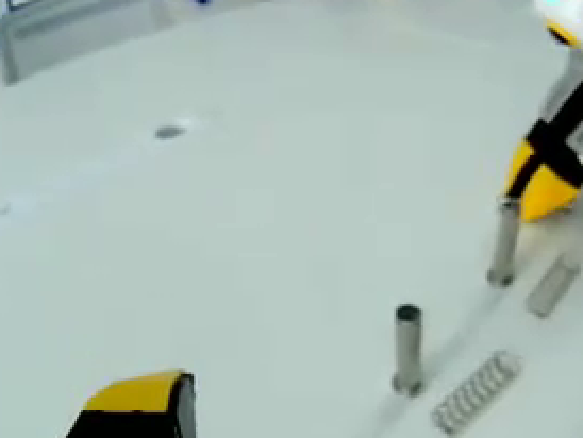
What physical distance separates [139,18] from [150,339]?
0.90 meters

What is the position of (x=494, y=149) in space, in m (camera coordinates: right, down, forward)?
(0.187, -0.063, 0.383)

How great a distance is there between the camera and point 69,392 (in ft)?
0.77

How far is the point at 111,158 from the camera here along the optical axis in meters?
0.46

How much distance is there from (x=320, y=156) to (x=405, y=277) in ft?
0.56

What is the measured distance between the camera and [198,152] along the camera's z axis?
44.5 cm

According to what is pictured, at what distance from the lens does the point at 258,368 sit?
0.24 metres

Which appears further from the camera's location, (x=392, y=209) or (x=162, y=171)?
(x=162, y=171)

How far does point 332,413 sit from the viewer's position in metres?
0.21

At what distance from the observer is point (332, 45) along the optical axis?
0.71m

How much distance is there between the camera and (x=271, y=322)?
264mm

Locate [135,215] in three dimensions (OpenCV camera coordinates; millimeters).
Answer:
(-135, 0, 370)

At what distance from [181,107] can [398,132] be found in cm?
28.2

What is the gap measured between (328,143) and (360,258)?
16.4 cm

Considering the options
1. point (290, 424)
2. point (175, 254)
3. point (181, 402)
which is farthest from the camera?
point (175, 254)

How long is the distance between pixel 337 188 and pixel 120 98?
40.6cm

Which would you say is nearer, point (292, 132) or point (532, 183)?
point (532, 183)

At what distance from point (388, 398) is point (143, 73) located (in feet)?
2.15

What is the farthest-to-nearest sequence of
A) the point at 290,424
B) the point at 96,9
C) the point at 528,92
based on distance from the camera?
the point at 96,9
the point at 528,92
the point at 290,424

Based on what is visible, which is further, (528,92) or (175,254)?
(528,92)

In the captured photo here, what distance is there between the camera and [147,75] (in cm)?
69.0

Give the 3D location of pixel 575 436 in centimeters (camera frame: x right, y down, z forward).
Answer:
(12.6, 11.1, 16.7)

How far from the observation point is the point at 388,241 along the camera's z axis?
0.31 metres
